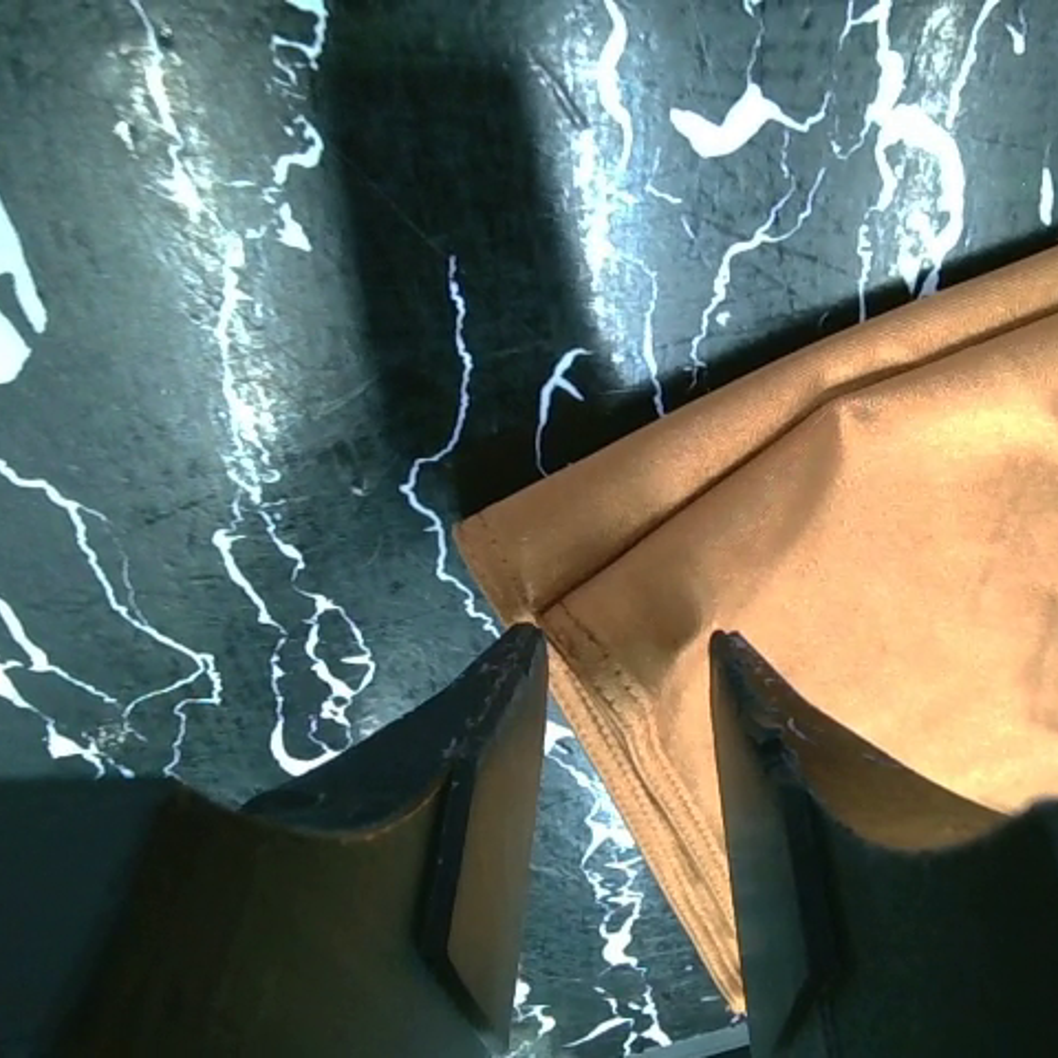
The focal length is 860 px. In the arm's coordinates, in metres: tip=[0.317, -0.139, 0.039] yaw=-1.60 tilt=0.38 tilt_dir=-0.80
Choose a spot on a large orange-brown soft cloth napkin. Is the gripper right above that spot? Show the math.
Large orange-brown soft cloth napkin: pixel (1026, 519)
Where the gripper would land: (605, 575)
Gap right in the picture ≈ 0.097 m
Gap up in the picture ≈ -0.003 m
Picture right, in the arm's axes = (cos(yaw), sin(yaw)) = (cos(-1.60), sin(-1.60)) = (-0.029, -1.000)
Picture up, in the arm's axes = (-sin(yaw), cos(yaw)) = (1.000, -0.029)
Move = gap right × picture right + gap up × picture up = 0.097 × (-0.029, -1.000) + (-0.003) × (1.000, -0.029) = (-0.006, -0.097) m
Target = tip + move = (0.317, -0.139) + (-0.006, -0.097) = (0.311, -0.236) m
Distance to move = √((-0.006)² + (-0.097)²) = 0.097 m
Lined up (within 0.02 m)? 0.097 ≥ 0.02, so no
